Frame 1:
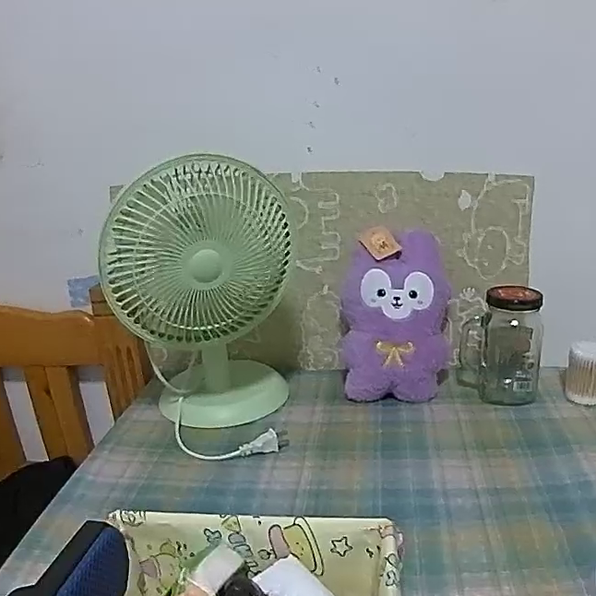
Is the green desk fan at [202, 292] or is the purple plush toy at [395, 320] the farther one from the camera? purple plush toy
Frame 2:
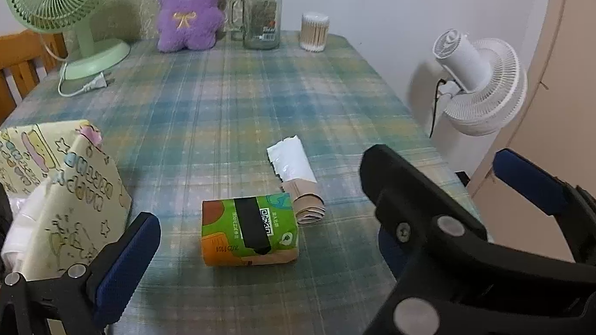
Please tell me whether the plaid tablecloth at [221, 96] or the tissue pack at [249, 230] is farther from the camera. plaid tablecloth
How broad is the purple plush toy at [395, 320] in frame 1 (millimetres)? 138
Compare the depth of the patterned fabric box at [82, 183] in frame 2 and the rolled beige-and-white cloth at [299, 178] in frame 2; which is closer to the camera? patterned fabric box
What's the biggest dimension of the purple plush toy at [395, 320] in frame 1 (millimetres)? 217
